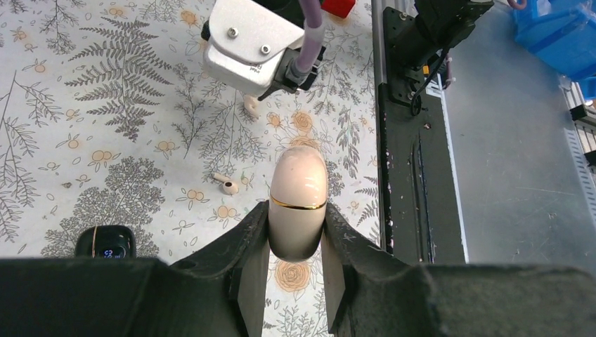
the spot at pixel <64, 241> distance from viewpoint: 26.1 cm
the spot at pixel <21, 84> observed depth: 28.9 cm
the spot at pixel <326, 160> z distance from camera: 39.0 cm
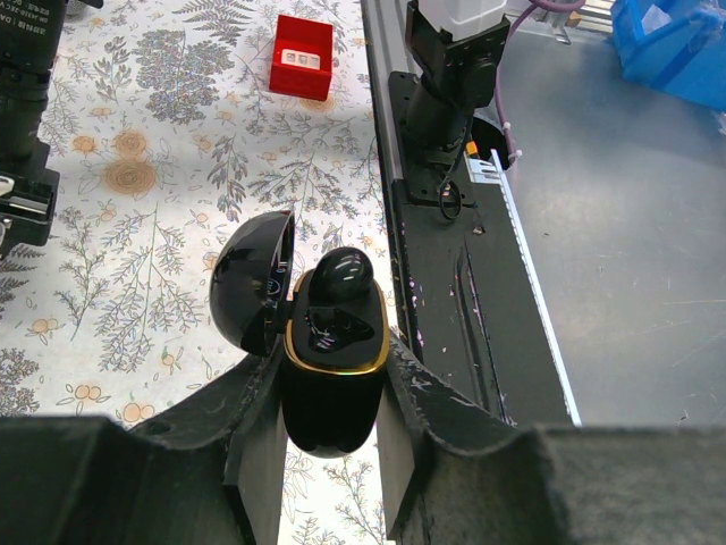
the spot at pixel <700, 368> distance from viewpoint: 46.0 cm
the spot at pixel <668, 337> observed depth: 47.1 cm
the spot at pixel <253, 323> z distance from camera: 9.6 cm
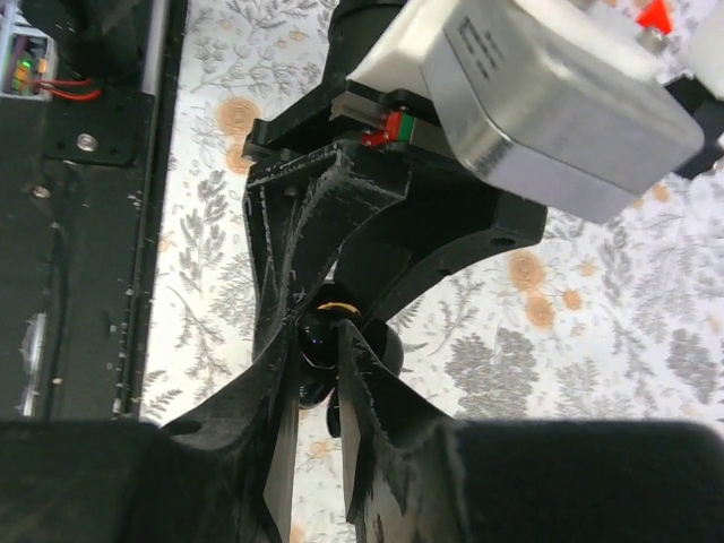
the spot at pixel <27, 190> distance from viewpoint: 36.5 cm
the spot at pixel <109, 312> observed depth: 36.6 cm
the spot at pixel <182, 229> z distance from camera: 39.7 cm
